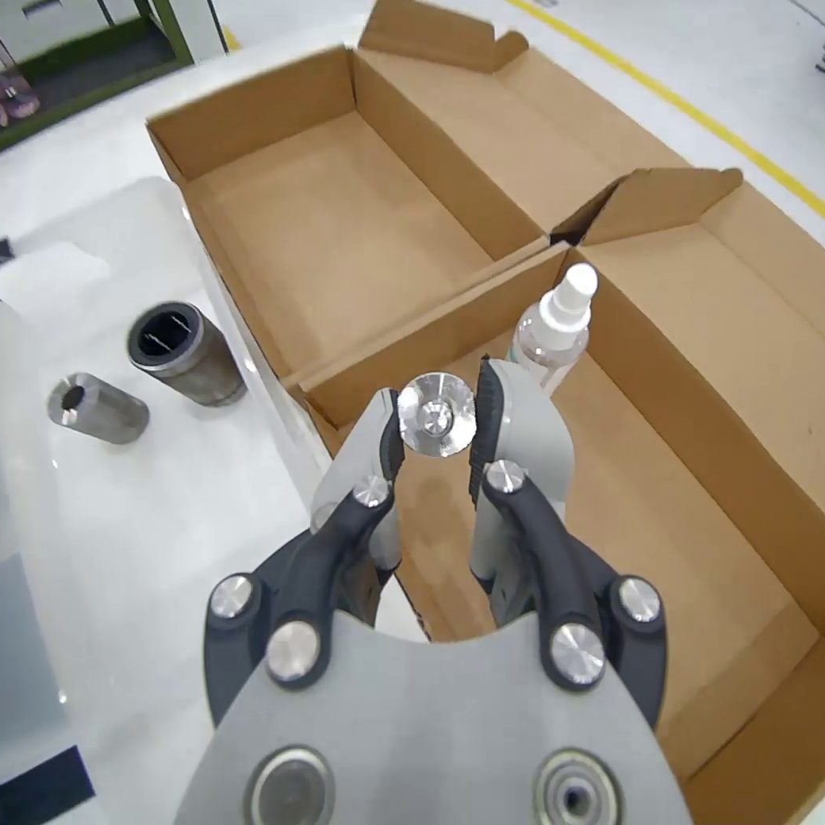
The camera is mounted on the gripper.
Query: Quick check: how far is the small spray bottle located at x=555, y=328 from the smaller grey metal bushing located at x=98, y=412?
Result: approx. 0.297 meters
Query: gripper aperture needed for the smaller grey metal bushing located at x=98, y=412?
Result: approx. 0.038 meters
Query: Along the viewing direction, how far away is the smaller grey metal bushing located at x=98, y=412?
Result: approx. 0.244 meters
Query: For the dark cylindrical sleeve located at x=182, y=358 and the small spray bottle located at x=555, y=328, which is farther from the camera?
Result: the dark cylindrical sleeve
